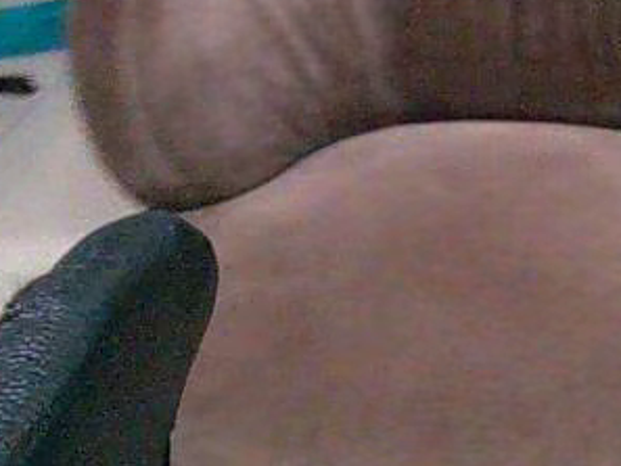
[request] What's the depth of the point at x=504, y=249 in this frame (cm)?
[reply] The point at x=504, y=249 sits about 71.7 centimetres away.
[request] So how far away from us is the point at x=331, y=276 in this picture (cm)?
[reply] Its depth is about 72.9 centimetres.
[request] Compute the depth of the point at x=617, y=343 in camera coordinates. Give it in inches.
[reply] Depth: 24.2 inches.
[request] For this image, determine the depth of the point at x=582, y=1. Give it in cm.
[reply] That's 83.0 centimetres.
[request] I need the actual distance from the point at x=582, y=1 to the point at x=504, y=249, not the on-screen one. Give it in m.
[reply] About 0.295 metres, straight-line.
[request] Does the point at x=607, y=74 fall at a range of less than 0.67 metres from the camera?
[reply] no
